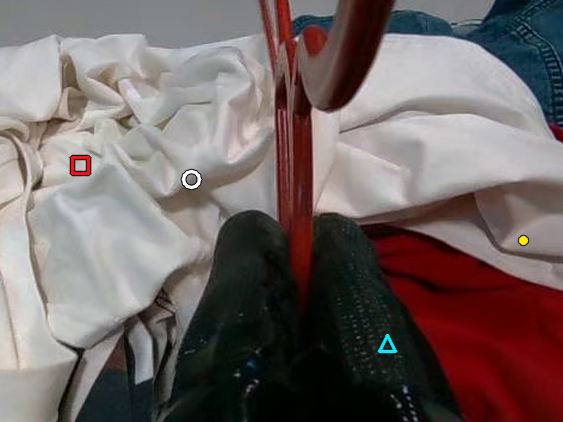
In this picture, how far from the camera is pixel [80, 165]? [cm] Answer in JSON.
{"result_cm": 25.9}
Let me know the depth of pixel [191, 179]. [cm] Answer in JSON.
{"result_cm": 19.1}
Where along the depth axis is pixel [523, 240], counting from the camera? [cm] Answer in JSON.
{"result_cm": 22.0}
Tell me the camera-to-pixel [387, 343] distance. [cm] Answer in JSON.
{"result_cm": 6.1}
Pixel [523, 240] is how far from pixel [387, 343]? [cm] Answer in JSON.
{"result_cm": 18.5}
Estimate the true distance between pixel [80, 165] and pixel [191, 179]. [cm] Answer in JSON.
{"result_cm": 10.2}
